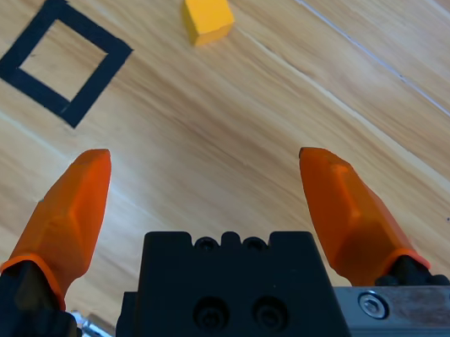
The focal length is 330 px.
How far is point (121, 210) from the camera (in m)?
0.34
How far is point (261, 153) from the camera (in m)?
0.36
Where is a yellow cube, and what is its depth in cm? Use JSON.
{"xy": [207, 13], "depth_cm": 31.5}
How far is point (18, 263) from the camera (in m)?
0.08
